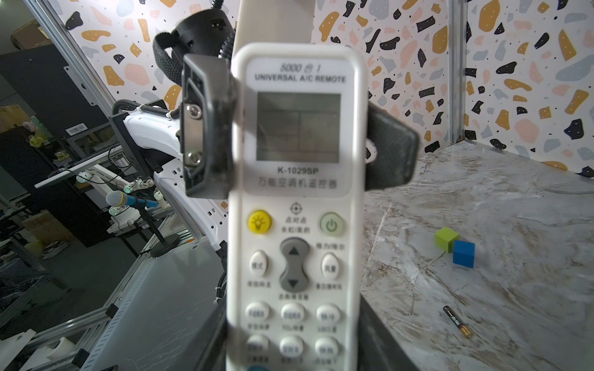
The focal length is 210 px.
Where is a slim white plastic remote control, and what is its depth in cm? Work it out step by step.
Location: (300, 122)
Opposite edges: (229, 206), (362, 209)
Size in pixels = √((362 - 229)² + (209 - 206)²) = 133 px
Physical size ≈ 4.6 cm
Depth = focal length · physical size / size in pixels = 210 · 4.6 / 133 = 7.3 cm
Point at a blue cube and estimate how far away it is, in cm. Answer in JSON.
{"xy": [462, 248], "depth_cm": 38.4}
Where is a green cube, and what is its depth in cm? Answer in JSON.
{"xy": [446, 236], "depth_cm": 41.6}
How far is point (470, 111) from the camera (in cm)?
68.3
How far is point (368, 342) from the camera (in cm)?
7.0
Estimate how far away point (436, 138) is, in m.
0.771
